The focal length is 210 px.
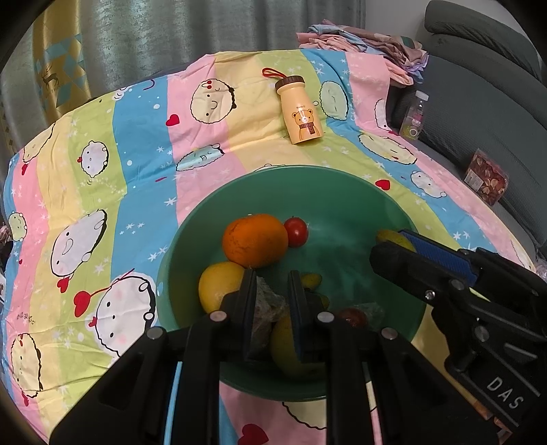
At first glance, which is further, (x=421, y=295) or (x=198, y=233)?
(x=198, y=233)

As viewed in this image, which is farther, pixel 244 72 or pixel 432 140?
pixel 432 140

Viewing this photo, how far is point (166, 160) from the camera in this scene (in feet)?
1.23

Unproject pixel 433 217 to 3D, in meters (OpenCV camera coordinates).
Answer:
(0.256, -0.010, 0.266)

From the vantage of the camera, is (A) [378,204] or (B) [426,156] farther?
(B) [426,156]

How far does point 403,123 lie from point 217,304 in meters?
0.67

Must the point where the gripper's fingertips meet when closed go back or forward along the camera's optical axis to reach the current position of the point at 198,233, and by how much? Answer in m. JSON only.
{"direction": "forward", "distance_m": 0.052}

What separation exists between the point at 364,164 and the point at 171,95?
40.4 centimetres

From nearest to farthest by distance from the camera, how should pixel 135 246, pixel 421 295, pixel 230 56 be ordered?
pixel 421 295
pixel 135 246
pixel 230 56

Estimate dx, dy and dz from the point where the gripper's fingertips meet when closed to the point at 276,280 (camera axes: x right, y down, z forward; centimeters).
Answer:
(0.3, 2.4, 8.2)

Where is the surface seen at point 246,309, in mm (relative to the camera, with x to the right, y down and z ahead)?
(-12, 38, 86)

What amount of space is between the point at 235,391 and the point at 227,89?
18.70 inches

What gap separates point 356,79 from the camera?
430 millimetres

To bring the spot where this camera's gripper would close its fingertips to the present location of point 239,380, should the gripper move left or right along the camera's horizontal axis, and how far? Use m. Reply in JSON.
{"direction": "left", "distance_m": 0.020}

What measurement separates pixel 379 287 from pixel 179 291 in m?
0.18

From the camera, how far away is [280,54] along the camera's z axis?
38.3 cm

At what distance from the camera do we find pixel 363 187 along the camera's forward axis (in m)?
0.19

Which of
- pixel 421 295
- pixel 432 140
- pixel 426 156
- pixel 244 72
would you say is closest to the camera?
pixel 421 295

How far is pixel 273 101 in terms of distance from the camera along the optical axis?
392mm

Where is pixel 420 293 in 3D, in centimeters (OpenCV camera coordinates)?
(6.5, 3.1, 7.2)

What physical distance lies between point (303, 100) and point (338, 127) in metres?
0.15

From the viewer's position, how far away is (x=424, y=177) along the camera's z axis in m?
0.35

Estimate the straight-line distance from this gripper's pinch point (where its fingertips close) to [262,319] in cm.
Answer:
3.5

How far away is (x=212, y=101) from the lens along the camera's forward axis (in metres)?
0.35

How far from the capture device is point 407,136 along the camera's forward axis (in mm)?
498

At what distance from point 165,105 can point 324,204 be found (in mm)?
360

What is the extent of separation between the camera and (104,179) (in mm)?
327
